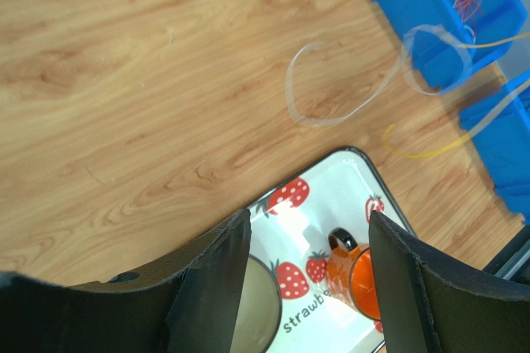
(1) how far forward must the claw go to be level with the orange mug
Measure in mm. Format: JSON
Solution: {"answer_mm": 77}
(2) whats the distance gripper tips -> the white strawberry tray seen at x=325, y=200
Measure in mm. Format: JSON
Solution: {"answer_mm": 305}
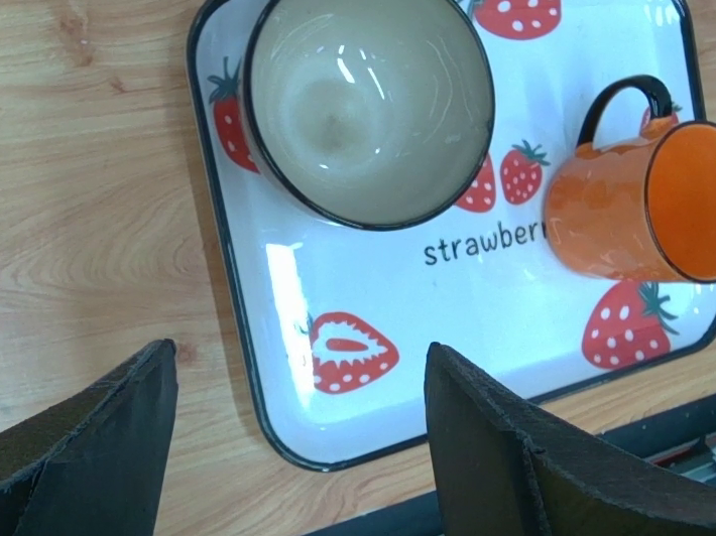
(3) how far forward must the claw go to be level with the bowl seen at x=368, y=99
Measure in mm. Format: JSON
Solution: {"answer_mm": 228}
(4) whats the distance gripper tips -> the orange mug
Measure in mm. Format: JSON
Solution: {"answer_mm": 335}
